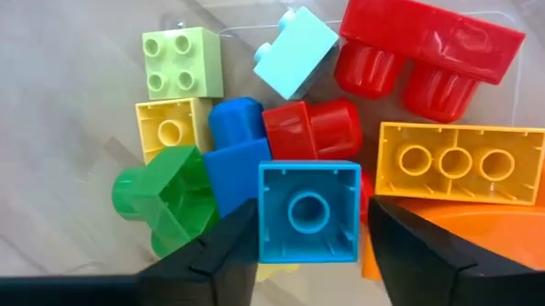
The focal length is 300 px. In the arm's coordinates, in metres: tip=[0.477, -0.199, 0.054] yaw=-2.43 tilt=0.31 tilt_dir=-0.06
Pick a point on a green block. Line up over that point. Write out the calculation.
Green block: pixel (180, 50)
Where the gripper would land: (320, 215)
Offset right in the picture ≈ -0.072 m
Offset up in the picture ≈ 0.067 m
Picture right, in the arm's axes = (cos(yaw), sin(yaw)) = (cos(-2.43), sin(-2.43)) = (-0.757, -0.653)
Picture up, in the arm's axes = (-sin(yaw), cos(yaw)) = (0.653, -0.757)
Move = offset right × picture right + offset up × picture up = -0.072 × (-0.757, -0.653) + 0.067 × (0.653, -0.757) = (0.098, -0.004) m
Target = tip + move = (0.477, -0.199) + (0.098, -0.004) = (0.575, -0.203) m
Distance to move = √(0.098² + (-0.004)²) = 0.098 m
Lined up already (within 0.02 m)? 0.098 ≥ 0.02, so no
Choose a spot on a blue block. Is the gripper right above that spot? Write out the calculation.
Blue block: pixel (308, 189)
Where the gripper would land: (320, 215)
Offset right in the picture ≈ -0.003 m
Offset up in the picture ≈ 0.012 m
Picture right, in the arm's axes = (cos(yaw), sin(yaw)) = (cos(-2.43), sin(-2.43)) = (-0.757, -0.653)
Picture up, in the arm's axes = (-sin(yaw), cos(yaw)) = (0.653, -0.757)
Move = offset right × picture right + offset up × picture up = -0.003 × (-0.757, -0.653) + 0.012 × (0.653, -0.757) = (0.010, -0.007) m
Target = tip + move = (0.477, -0.199) + (0.010, -0.007) = (0.487, -0.206) m
Distance to move = √(0.010² + (-0.007)²) = 0.012 m
Lined up (within 0.02 m)? 0.012 < 0.02, so yes
